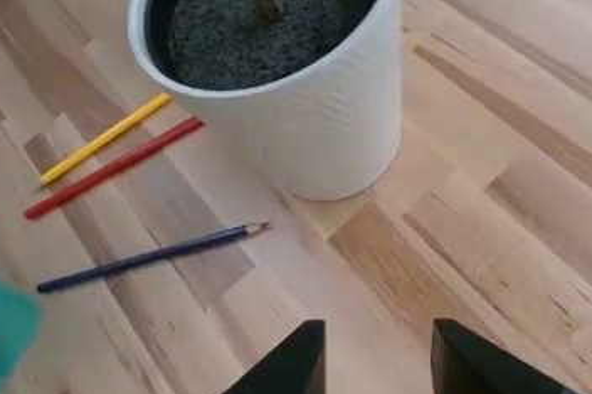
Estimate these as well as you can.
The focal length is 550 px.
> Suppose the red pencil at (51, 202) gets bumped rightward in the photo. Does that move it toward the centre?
yes
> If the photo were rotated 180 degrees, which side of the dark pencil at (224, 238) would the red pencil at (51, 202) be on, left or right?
right
